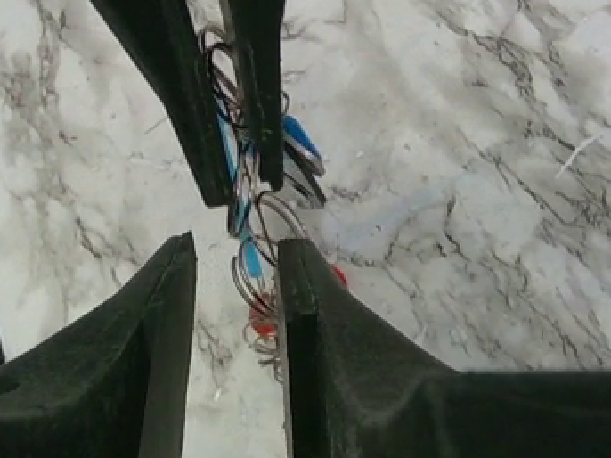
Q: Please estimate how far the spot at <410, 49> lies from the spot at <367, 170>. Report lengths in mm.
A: 69
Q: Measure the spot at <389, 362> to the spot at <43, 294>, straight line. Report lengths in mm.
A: 334
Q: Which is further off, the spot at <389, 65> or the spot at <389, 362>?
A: spot at <389, 65>
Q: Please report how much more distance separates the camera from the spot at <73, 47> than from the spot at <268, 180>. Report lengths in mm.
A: 264
